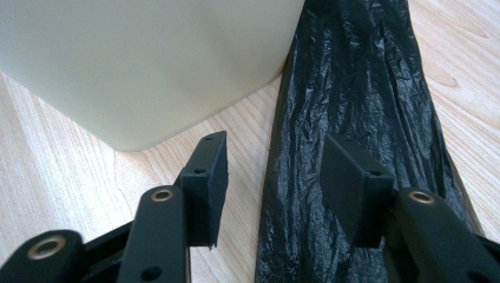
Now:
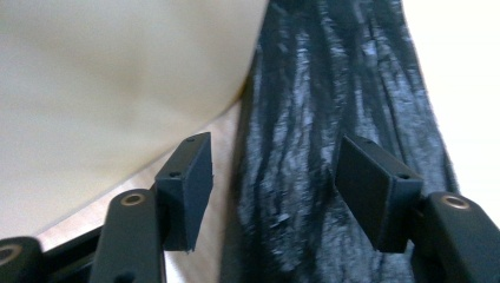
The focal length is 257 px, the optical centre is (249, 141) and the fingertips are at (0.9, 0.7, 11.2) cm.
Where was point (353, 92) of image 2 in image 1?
[365, 72]
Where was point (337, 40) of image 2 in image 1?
[354, 37]
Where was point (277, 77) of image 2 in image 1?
[308, 57]
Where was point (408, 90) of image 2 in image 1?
[408, 71]
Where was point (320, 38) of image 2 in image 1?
[341, 34]
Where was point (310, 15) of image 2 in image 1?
[334, 19]
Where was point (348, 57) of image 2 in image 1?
[362, 48]
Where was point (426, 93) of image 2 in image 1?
[422, 74]
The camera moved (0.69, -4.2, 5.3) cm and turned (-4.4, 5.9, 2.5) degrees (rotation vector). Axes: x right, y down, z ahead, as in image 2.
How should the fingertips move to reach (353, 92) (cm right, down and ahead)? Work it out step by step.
Match in image 1: (365, 72)
Lens distortion: small
With the camera's turn undone = (365, 72) rotated by (4.4, -5.9, -2.5) degrees = (333, 49)
Parallax in y = 49 − 92 = -43 px
Pixels from centre = 49 − 141 = -92 px
Depth = (focal length × move down − pixels from centre × move ahead) / parallax = (257 × (-4.2) − (-92) × 5.3) / (-43) = (-1079.4 − (-487.6)) / (-43) = -591.8 / (-43) = 13.8 cm
Right of the camera = (x − centre x) × depth / focal length = (353 − 249) × 13.8 / 257 = 5.6 cm
Down from the camera = (y − centre y) × depth / focal length = (92 − 141) × 13.8 / 257 = -2.6 cm
From the fingertips = (right, down, depth) − fingertips = (5.6, -2.6, 13.8) − (0.9, 0.7, 11.2) = (4.7, -3.3, 2.6) cm
Would closing now pinch that exact spot? no
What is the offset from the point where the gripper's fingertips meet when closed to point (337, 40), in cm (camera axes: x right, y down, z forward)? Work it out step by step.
Match in image 1: (354, 37)
Lens distortion: small
With the camera's turn undone = (354, 37) rotated by (4.4, -5.9, -2.5) degrees = (322, 13)
Parallax in y = 13 − 40 = -27 px
Pixels from centre = 13 − 141 = -128 px
Depth = (focal length × move down − pixels from centre × move ahead) / parallax = (257 × (-4.2) − (-128) × 5.3) / (-27) = (-1079.4 − (-678.4)) / (-27) = -401 / (-27) = 14.9 cm
Right of the camera = (x − centre x) × depth / focal length = (337 − 249) × 14.9 / 257 = 5.1 cm
Down from the camera = (y − centre y) × depth / focal length = (40 − 141) × 14.9 / 257 = -5.9 cm
From the fingertips = (right, down, depth) − fingertips = (5.1, -5.9, 14.9) − (0.9, 0.7, 11.2) = (4.2, -6.6, 3.7) cm
Would closing now pinch that exact spot? no
